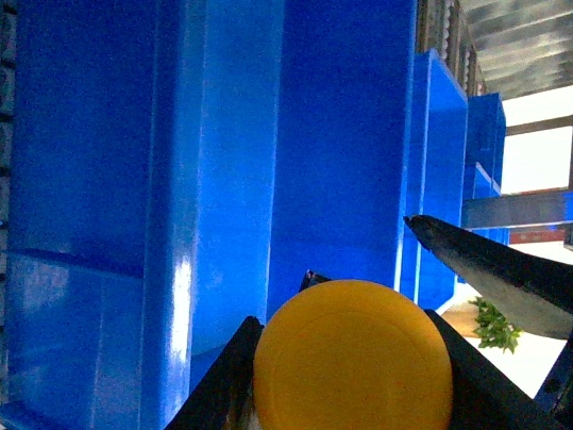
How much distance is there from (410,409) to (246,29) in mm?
495

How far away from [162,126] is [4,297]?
205mm

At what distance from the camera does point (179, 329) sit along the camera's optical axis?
179 mm

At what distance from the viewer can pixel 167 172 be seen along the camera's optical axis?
0.174m

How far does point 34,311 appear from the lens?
26.1cm

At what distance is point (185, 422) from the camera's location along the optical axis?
0.218ft

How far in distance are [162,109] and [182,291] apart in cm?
7.6

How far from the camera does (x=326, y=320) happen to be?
76 mm

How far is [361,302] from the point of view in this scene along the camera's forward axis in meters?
0.077

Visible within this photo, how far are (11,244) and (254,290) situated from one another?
0.280m

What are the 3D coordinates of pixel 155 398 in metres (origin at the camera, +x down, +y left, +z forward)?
(0.077, 0.055, 0.175)

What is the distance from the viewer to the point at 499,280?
146 mm

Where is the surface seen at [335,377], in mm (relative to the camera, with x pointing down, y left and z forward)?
(28, -9, 73)

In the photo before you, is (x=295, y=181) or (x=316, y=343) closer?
(x=316, y=343)

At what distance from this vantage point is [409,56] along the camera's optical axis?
46.9 centimetres

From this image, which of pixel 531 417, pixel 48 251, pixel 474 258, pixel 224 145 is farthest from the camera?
pixel 224 145

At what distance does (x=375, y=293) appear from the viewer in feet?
0.259

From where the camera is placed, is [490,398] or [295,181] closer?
[490,398]

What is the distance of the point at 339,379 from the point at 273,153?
1.595ft

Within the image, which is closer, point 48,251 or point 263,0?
point 48,251

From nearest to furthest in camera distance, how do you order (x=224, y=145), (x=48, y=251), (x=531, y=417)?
(x=531, y=417) → (x=48, y=251) → (x=224, y=145)

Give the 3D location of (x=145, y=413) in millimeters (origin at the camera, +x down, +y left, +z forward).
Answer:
(84, 60, 176)
